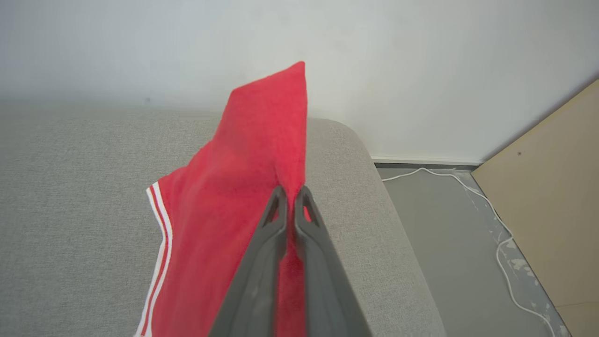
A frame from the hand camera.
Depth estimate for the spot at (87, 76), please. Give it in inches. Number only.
17.8
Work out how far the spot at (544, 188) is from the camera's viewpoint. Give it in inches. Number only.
27.8
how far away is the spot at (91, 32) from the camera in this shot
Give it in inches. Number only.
15.4
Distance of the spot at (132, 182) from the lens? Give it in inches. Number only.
11.5
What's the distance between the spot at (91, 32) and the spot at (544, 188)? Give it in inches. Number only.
48.8
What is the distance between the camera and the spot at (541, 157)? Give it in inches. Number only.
28.2
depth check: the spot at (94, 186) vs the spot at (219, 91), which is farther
spot at (219, 91)
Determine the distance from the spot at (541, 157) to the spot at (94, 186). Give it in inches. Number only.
44.7
